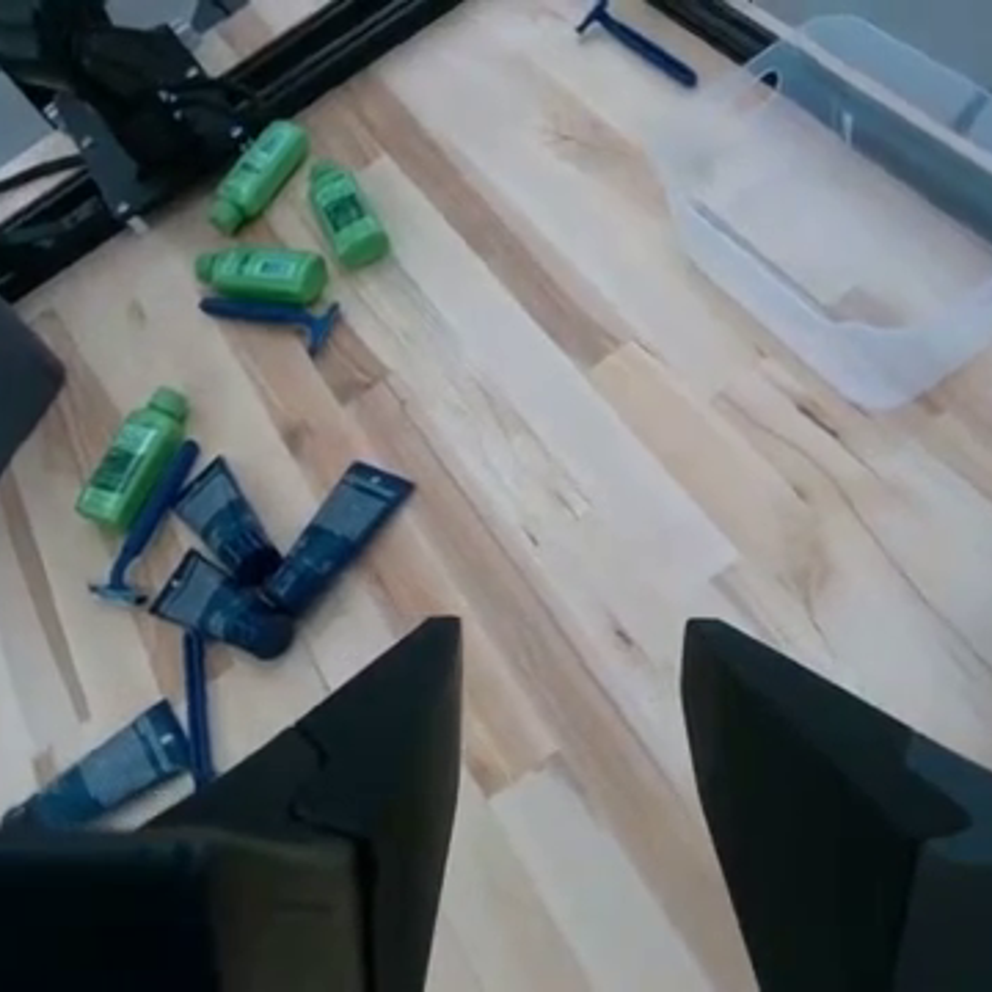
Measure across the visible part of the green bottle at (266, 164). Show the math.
Real size ≈ 10.1 cm
Edge pixels: (218, 229), (296, 125)
Size in the image = √((296 - 218)² + (229 - 125)²) = 130 px
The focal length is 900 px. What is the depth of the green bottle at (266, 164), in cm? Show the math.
Distance = focal length × real size / size in the image = 900 × 10.1 / 130 = 69.9 cm
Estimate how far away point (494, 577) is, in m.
0.50
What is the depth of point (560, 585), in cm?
48.4
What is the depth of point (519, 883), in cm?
42.1
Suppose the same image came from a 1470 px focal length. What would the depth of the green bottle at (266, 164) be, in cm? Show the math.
Distance = focal length × real size / size in the image = 1470 × 10.1 / 130 = 114.2 cm
